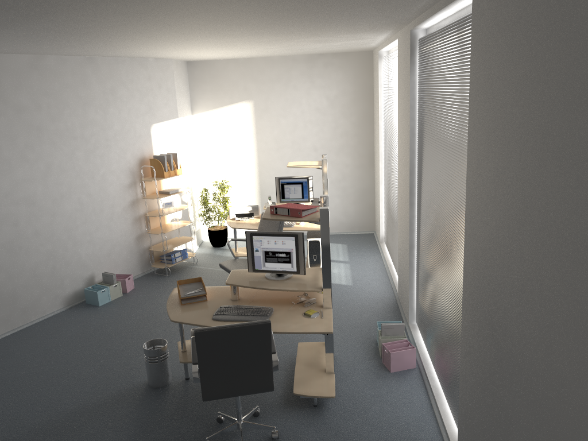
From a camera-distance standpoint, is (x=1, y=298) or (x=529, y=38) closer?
(x=529, y=38)

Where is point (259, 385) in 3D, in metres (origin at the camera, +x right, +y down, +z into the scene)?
(-0.24, 1.11, 3.45)

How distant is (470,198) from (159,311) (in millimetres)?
4300

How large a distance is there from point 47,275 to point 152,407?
2690 millimetres

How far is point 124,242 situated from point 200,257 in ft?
4.39

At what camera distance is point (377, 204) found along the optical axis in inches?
324

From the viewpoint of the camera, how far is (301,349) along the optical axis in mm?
4705

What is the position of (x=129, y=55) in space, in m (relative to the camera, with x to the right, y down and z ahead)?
(-2.11, -2.11, 6.53)

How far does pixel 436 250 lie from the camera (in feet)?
13.5

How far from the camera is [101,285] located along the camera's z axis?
21.2ft

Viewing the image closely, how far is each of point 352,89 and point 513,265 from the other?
6430 millimetres

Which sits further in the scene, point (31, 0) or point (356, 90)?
point (356, 90)

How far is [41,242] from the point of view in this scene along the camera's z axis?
592 centimetres

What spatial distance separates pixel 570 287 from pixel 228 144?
288 inches

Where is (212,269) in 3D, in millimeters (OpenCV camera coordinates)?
(-1178, 712, 7385)

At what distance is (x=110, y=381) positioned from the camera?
15.1 feet

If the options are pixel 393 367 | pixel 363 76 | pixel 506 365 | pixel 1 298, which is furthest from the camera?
pixel 363 76

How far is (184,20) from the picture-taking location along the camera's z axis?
12.0ft

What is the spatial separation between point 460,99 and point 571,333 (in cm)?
190

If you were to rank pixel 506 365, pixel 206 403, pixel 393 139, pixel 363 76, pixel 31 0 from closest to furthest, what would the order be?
pixel 506 365
pixel 31 0
pixel 206 403
pixel 393 139
pixel 363 76

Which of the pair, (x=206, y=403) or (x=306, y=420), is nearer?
(x=306, y=420)

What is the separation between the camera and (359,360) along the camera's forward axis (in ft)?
15.5

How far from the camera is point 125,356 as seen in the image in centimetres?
504
